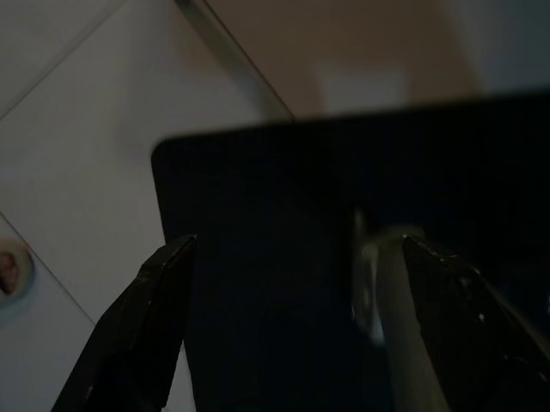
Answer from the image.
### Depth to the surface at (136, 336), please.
6.9 cm

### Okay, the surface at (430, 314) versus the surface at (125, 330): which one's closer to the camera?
the surface at (125, 330)

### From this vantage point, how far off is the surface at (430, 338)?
9.0 cm

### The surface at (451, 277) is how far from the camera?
8.3 cm

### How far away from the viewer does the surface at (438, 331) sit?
8.6 cm

